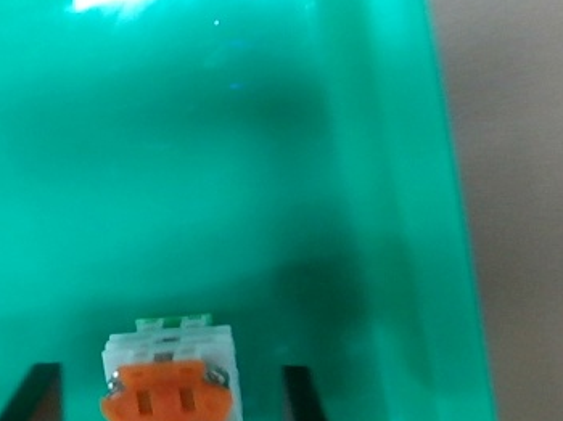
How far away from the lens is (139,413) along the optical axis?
16.7 centimetres

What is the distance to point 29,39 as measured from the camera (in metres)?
0.166

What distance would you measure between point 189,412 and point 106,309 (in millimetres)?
46

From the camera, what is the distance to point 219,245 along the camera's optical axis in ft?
0.622

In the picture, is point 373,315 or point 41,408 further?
point 373,315

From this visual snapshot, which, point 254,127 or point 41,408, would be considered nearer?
point 41,408

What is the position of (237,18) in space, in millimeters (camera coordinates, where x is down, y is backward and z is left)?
(-53, -167, 12)

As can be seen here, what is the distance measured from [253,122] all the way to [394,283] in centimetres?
6.0

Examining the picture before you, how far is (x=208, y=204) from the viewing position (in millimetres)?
185

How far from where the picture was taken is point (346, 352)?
8.00 inches

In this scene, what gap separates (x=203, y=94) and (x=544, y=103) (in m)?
0.095

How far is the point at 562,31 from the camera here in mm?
173

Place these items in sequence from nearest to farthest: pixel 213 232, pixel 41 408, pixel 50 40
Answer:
pixel 41 408 → pixel 50 40 → pixel 213 232

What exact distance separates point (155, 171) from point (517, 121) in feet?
0.340

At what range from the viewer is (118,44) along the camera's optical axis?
16.8 cm

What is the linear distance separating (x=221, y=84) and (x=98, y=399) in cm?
11.2

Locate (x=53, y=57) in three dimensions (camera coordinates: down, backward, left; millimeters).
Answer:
(-43, -168, 64)

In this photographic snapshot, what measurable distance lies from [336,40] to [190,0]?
0.041m

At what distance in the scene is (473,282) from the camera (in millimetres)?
166

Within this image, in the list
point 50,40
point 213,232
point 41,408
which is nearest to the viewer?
point 41,408

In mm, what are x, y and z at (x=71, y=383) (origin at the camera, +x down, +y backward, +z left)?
(57, -204, 69)

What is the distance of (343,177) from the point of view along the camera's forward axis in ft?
0.604

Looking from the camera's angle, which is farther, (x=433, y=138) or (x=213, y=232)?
(x=213, y=232)
